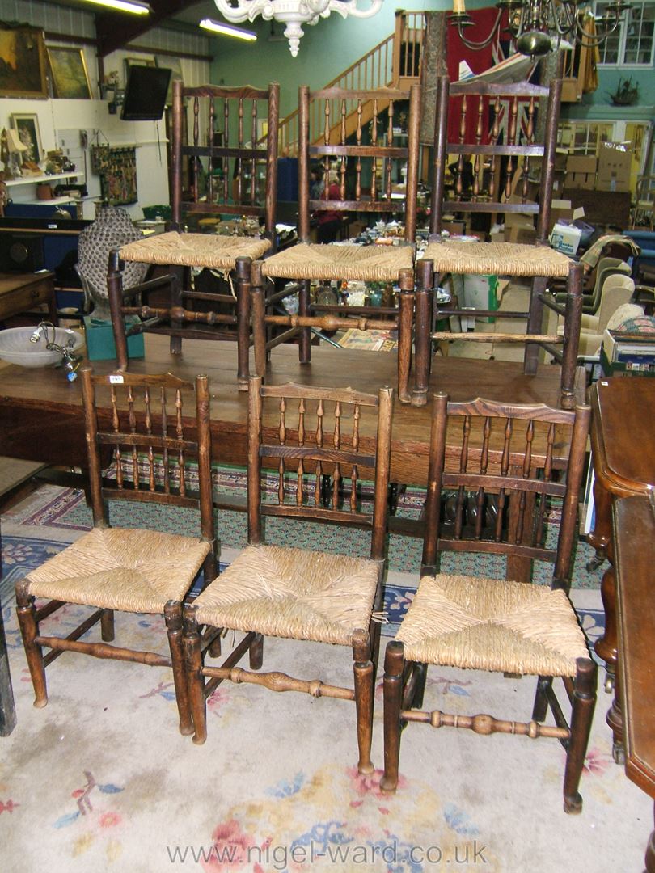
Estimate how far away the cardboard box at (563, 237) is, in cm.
427.0
